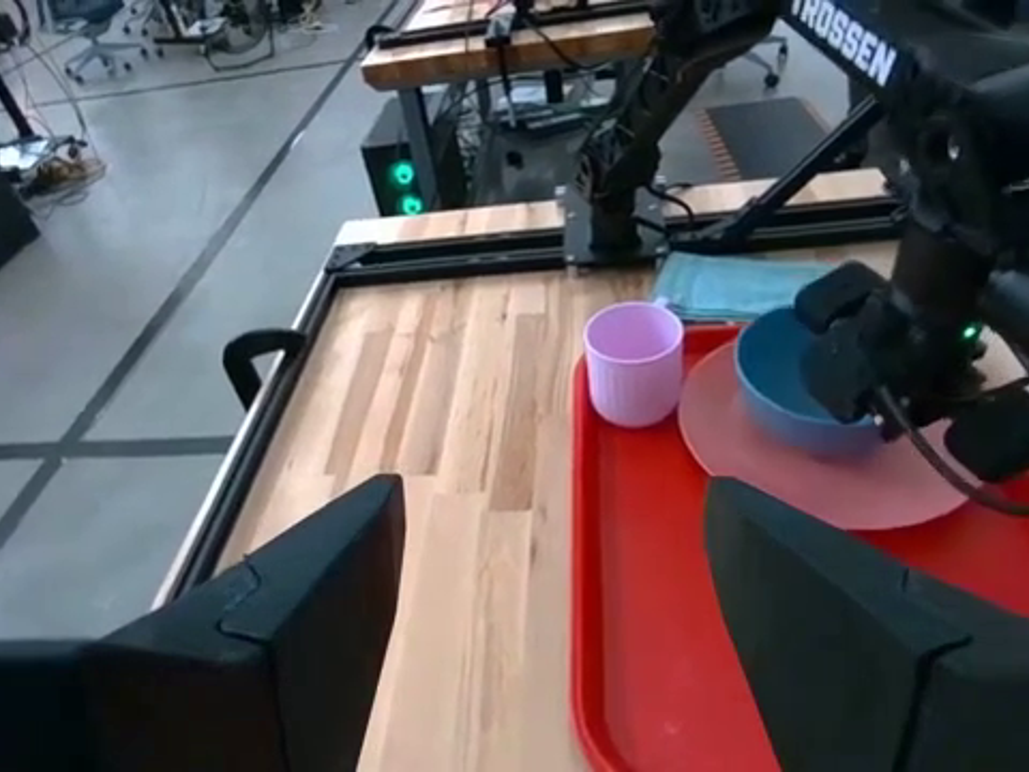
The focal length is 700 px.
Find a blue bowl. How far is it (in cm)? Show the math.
Location: (785, 410)
Endpoints: (746, 326), (838, 458)
Apparent span = sqrt((838 - 746)^2 + (458 - 326)^2) = 161 px
Actual span ≈ 13.4 cm
Depth = focal length * actual span / apparent span = 700 * 13.4 / 161 = 58.3 cm
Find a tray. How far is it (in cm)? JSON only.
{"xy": [665, 719], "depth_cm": 45.8}
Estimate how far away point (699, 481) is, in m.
0.60
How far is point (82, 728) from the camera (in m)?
0.04
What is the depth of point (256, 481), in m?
0.68
